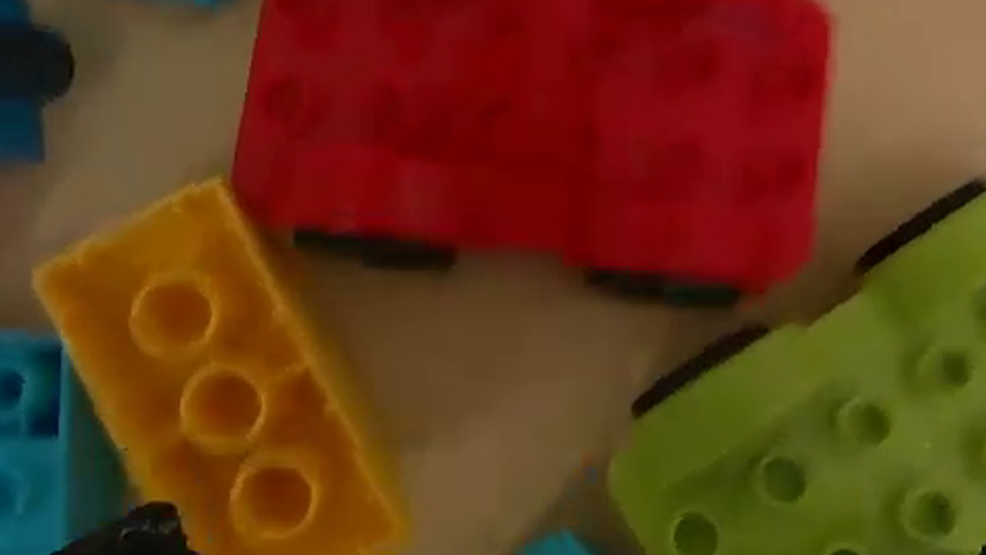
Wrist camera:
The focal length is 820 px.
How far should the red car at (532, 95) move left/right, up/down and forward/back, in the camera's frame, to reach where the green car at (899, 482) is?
right by 5.6 cm, down by 6.0 cm, back by 0.7 cm
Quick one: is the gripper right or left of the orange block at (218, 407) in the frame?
right
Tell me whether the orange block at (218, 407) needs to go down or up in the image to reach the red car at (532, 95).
up
